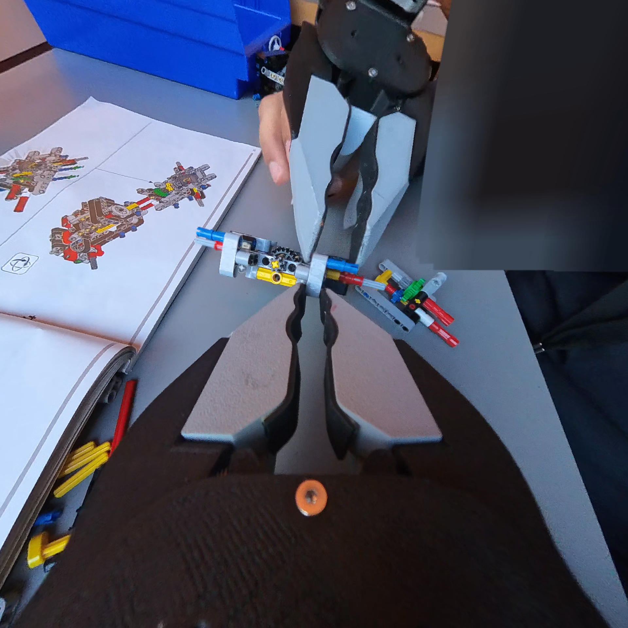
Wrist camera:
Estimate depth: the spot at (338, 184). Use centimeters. 20.4 cm
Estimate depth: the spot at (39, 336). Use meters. 0.145 m
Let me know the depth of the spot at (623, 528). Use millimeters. 215 mm
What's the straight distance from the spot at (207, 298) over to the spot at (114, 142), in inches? 8.4 in
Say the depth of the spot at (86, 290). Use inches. 7.0 in
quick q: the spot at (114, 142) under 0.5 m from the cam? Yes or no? yes
